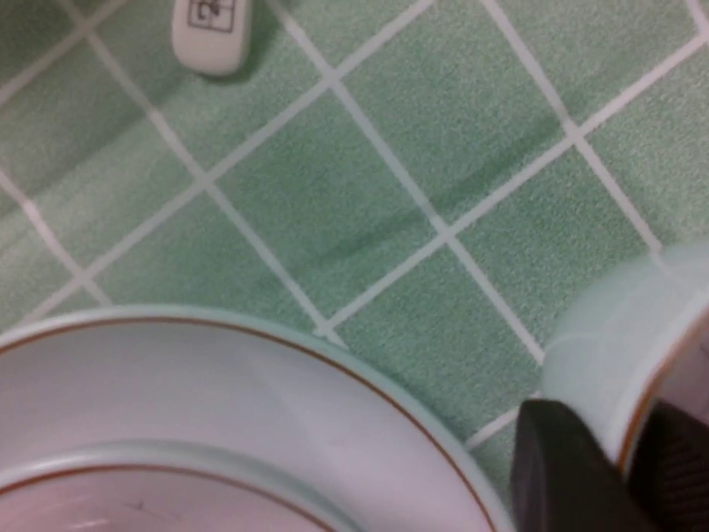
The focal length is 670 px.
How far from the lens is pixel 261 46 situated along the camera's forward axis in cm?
16.1

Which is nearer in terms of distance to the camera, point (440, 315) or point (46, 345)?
point (46, 345)

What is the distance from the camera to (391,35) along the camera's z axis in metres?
0.161

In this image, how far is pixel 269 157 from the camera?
0.165 metres

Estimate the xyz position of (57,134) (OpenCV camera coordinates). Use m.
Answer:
(-0.072, -0.032, 0.164)

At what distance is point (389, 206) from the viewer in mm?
167

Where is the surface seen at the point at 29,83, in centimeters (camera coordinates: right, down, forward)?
(-7.9, -4.4, 16.3)

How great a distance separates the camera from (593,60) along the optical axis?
16.3 centimetres

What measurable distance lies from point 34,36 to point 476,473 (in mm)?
147

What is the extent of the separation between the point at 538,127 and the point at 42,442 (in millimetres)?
142

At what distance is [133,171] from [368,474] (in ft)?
0.306

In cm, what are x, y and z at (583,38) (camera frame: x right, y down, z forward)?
(5.5, -5.4, 16.2)

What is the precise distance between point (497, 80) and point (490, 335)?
0.063 m

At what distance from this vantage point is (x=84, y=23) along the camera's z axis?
16.1 cm

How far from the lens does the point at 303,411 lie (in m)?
0.156

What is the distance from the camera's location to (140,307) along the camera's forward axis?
151 millimetres

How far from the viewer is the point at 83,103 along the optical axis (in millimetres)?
164

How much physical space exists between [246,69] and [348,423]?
0.289 ft
